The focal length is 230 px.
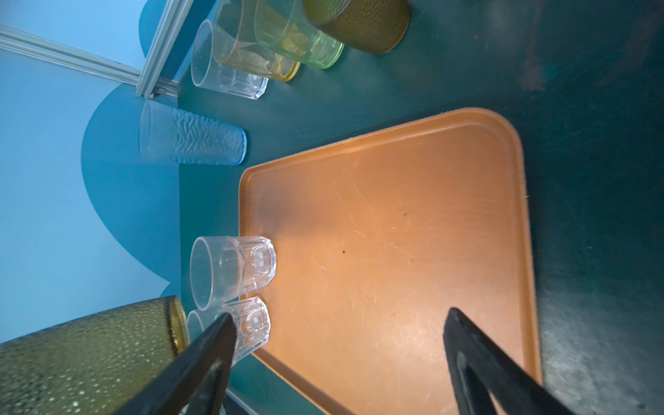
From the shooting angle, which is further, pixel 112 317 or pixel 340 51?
pixel 340 51

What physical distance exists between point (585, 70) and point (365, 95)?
160 mm

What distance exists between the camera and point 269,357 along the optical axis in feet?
1.107

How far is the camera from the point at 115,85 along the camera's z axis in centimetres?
64.0

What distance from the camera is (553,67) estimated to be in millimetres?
147

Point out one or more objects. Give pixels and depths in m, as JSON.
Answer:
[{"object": "orange tray", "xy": [395, 233], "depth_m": 0.213}]

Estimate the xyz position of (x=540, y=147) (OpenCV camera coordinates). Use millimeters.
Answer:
(133, -26, 151)

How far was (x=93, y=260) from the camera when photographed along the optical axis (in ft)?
1.864

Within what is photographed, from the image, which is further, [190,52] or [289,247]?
[190,52]

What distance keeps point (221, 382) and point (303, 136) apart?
0.261 metres

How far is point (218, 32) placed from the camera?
0.977 ft

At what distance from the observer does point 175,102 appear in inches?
28.65

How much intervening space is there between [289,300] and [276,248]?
0.070m

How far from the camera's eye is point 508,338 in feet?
0.511

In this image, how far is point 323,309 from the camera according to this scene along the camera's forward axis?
27.0 cm

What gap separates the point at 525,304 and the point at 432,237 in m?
0.067

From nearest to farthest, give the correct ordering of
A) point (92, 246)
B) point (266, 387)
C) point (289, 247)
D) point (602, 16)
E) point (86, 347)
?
point (602, 16) → point (86, 347) → point (289, 247) → point (266, 387) → point (92, 246)

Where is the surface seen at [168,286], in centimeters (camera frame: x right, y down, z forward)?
(-46.3, 25.3, 65.4)
